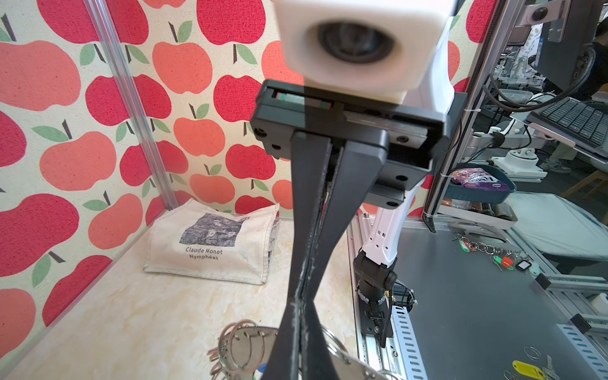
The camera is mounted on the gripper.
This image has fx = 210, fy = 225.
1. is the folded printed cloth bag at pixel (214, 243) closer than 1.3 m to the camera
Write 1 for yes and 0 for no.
1
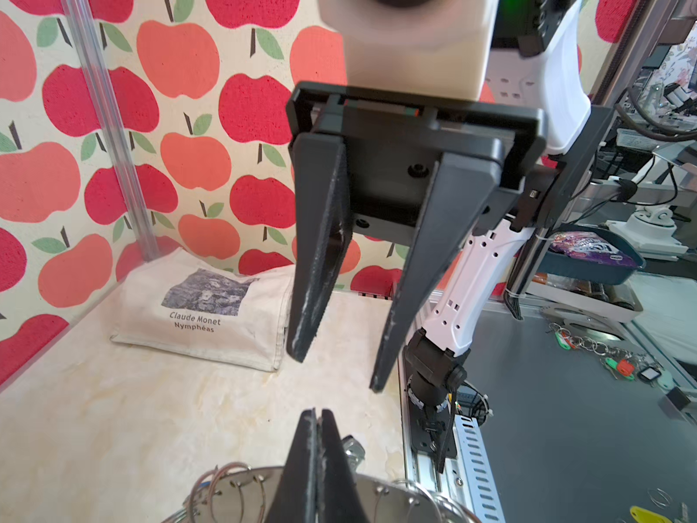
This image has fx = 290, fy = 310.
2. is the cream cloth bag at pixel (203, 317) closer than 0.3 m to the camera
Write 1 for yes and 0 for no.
0
